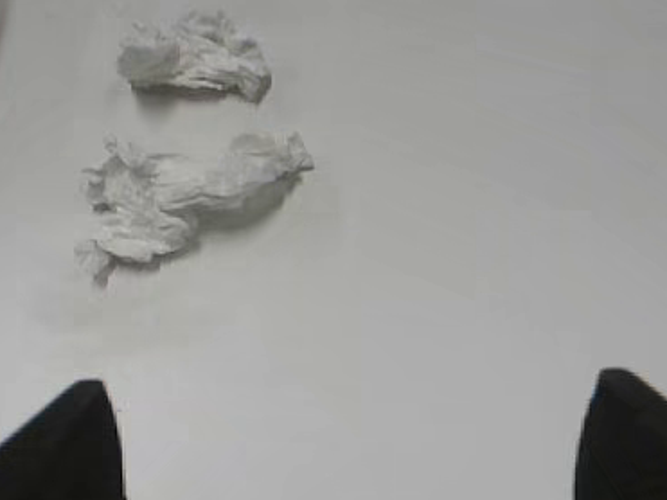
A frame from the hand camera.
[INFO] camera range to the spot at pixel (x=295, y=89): 379 millimetres
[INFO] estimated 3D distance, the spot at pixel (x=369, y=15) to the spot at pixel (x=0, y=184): 173 millimetres
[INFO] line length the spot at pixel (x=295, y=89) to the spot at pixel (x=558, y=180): 117 millimetres
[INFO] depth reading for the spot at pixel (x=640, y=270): 342 millimetres
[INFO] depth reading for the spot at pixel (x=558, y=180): 361 millimetres
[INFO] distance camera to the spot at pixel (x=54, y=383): 314 millimetres
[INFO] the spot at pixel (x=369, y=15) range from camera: 400 millimetres
